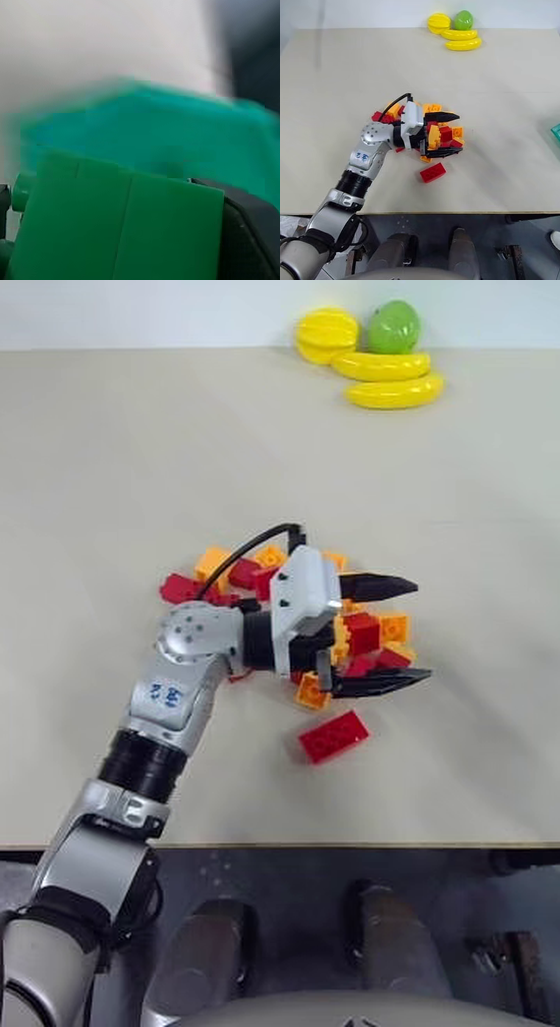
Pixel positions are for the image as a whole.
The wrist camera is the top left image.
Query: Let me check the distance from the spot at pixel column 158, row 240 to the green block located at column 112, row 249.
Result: 9 millimeters
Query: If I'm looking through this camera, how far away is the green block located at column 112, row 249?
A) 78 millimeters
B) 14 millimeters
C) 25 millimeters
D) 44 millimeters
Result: A
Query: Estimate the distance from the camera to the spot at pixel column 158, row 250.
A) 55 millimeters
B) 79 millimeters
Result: B
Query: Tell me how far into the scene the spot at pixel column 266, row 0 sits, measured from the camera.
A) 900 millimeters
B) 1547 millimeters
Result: A
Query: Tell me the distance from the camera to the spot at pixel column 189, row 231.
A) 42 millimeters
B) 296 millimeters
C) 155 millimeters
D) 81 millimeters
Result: D
